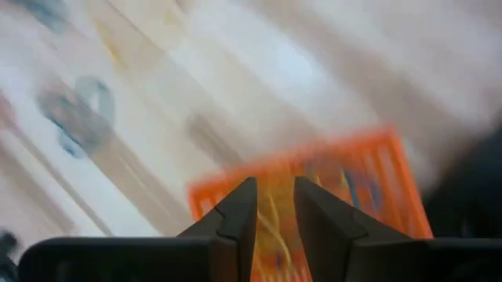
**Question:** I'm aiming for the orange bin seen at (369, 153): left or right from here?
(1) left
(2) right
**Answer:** (2)

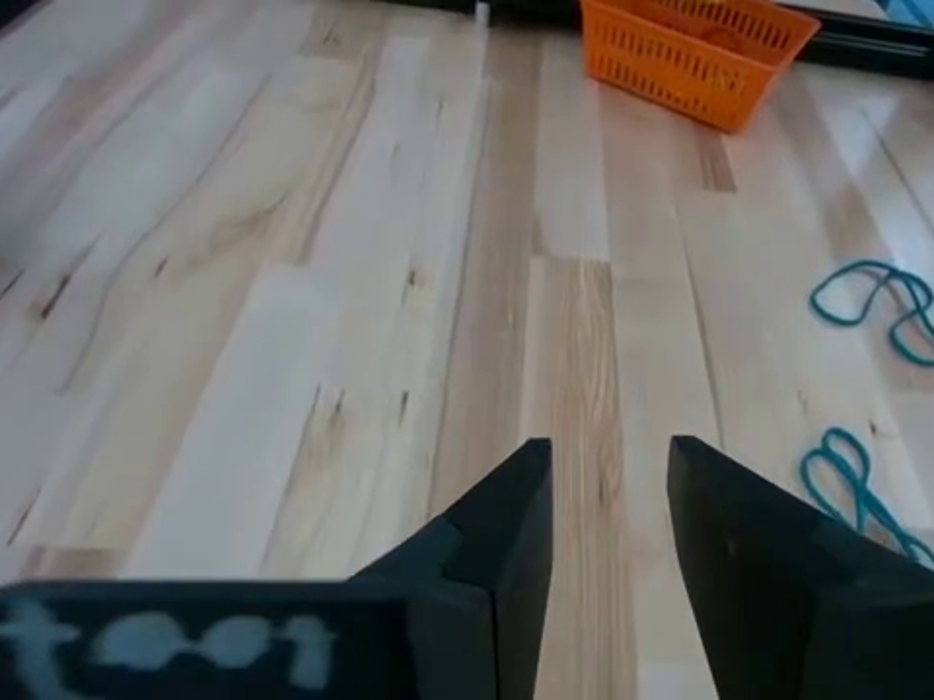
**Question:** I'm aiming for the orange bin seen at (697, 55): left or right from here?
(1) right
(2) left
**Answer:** (1)

